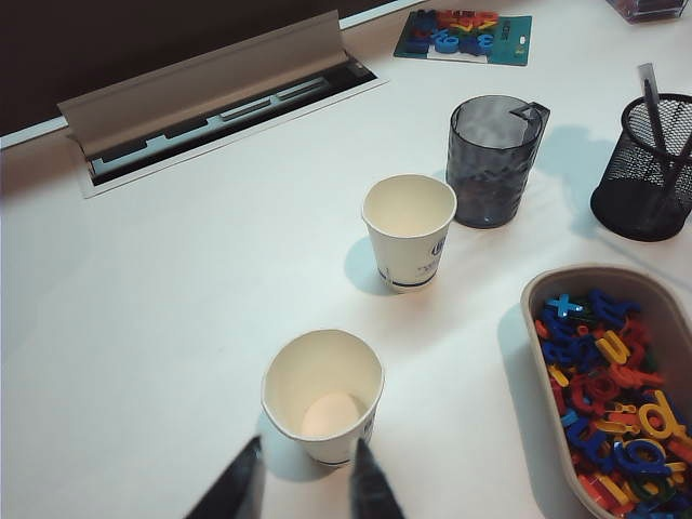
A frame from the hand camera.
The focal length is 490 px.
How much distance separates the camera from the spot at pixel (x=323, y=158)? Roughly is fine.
That's 56 cm.
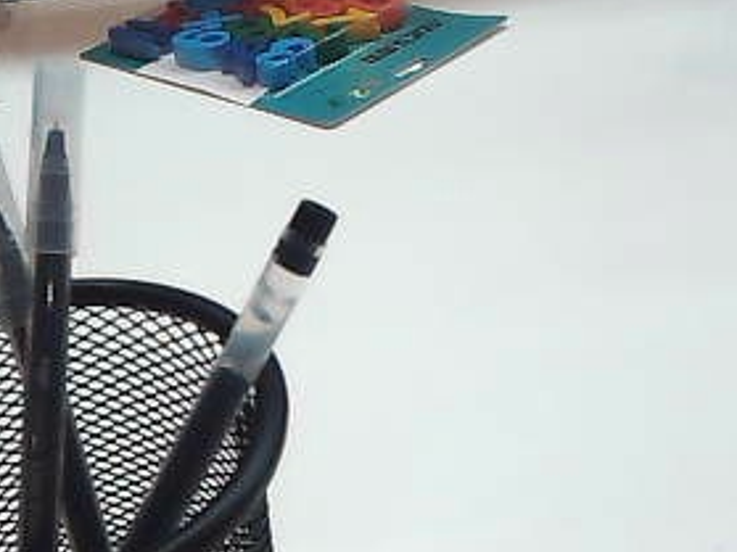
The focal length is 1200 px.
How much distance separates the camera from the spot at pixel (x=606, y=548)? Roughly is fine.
That's 30 cm.
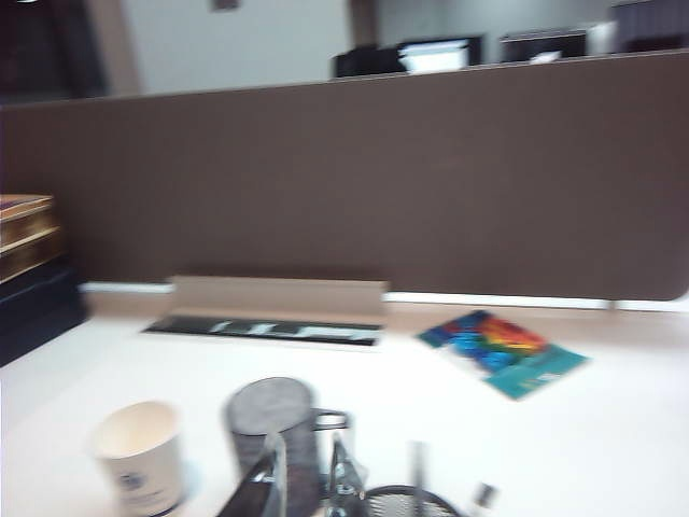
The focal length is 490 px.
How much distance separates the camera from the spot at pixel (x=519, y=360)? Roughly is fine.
That's 60 cm.
